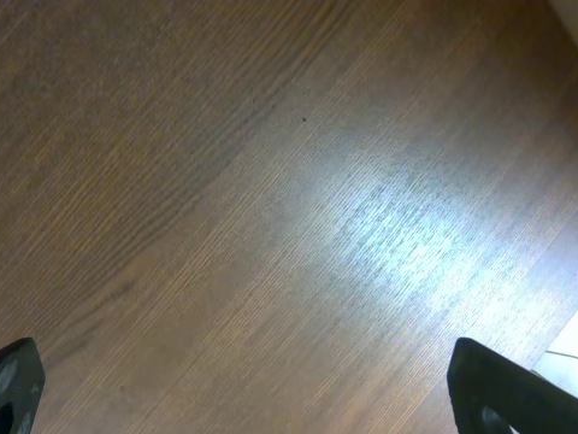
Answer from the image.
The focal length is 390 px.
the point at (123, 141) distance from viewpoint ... 24 cm.
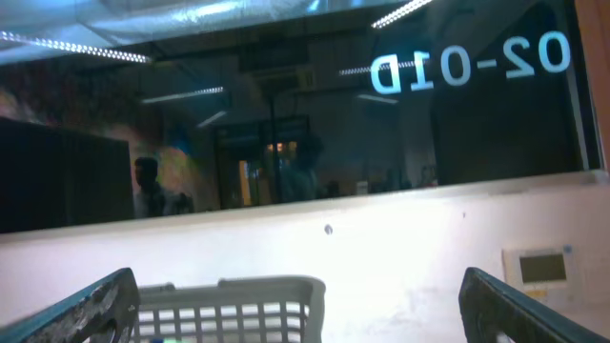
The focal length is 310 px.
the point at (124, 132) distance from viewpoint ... 78 cm.
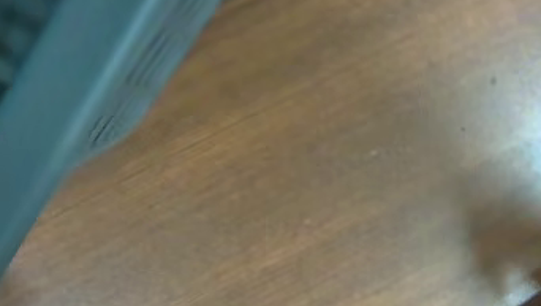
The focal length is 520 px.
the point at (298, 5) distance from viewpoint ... 37 cm.
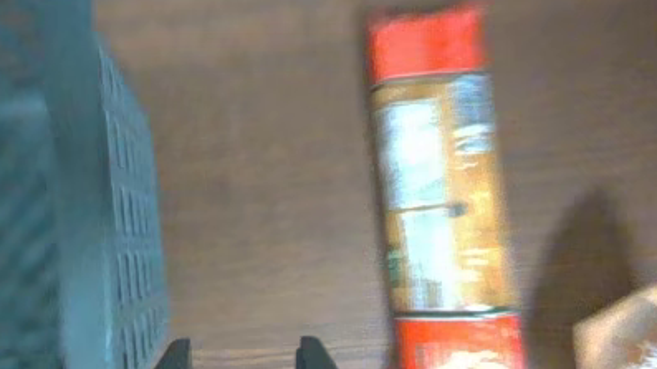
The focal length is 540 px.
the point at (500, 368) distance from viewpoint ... 41 cm.
